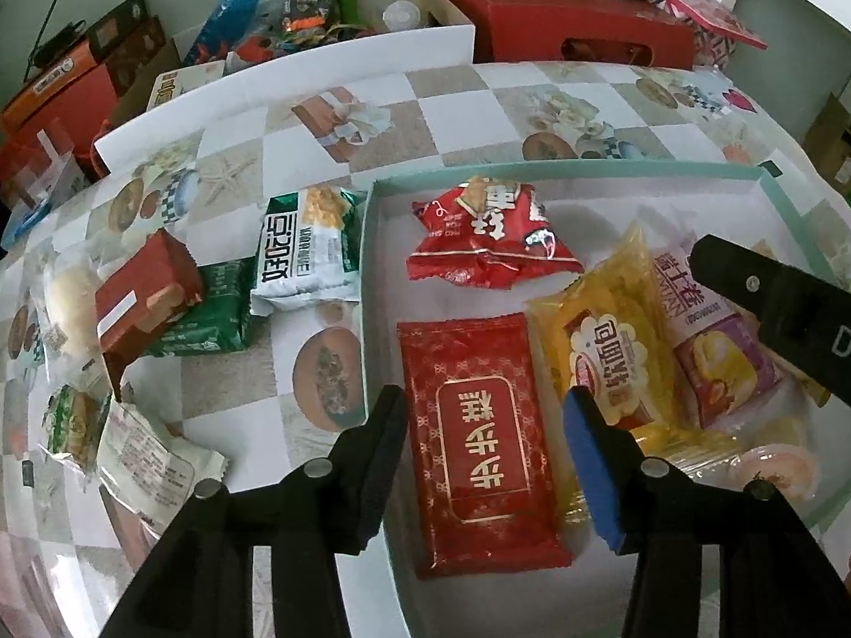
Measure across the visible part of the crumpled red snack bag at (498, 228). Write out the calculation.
Physical span ≈ 4.8 cm
Edges: (491, 289), (504, 182)
Apparent span = sqrt((504 - 491)^2 + (289 - 182)^2) = 108 px
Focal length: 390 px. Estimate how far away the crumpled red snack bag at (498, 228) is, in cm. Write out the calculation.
Distance = focal length * physical span / apparent span = 390 * 4.8 / 108 = 17.3 cm
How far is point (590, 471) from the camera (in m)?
0.086
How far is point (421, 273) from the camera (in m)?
0.155
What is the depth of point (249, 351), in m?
0.173
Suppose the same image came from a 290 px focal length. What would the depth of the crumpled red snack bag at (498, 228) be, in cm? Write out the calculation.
Distance = focal length * physical span / apparent span = 290 * 4.8 / 108 = 12.9 cm
